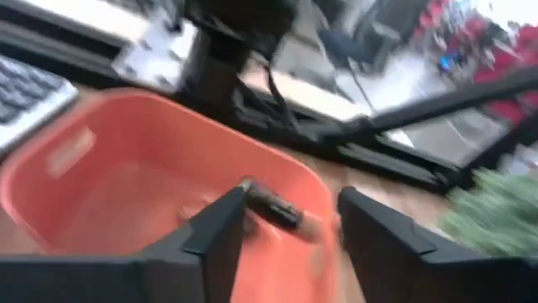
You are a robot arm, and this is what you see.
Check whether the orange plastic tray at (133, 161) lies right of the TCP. Nope
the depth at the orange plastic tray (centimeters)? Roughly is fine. Roughly 19 cm
